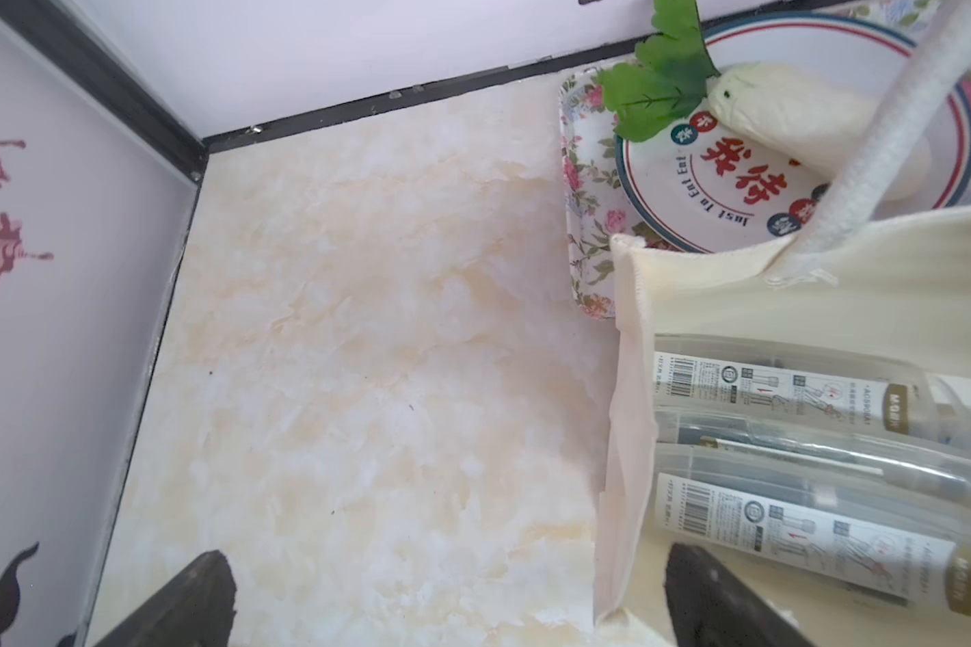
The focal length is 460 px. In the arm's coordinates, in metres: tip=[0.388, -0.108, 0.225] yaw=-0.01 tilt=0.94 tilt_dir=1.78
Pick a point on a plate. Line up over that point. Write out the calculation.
Plate: at (718, 191)
Spot straight below the gripper: (543, 562)
Gap right in the image: about 0.140 m
Gap up in the image: about 0.214 m
Image right, in the arm's axes = (cos(yaw), sin(yaw)) = (cos(-0.01), sin(-0.01)) = (1.000, -0.010)
Image up, in the arm's axes = (-sin(yaw), cos(yaw)) = (0.010, 1.000)
Move = gap right * image right + gap up * image up = 0.140 * (1.000, -0.010) + 0.214 * (0.010, 1.000) = (0.142, 0.213) m
Goal = tip + move = (0.388, -0.108) + (0.142, 0.213) = (0.530, 0.105) m
Distance to move = sqrt(0.142^2 + 0.213^2) = 0.256 m
Already lined up (within 0.02 m)? 0.256 >= 0.02, so no
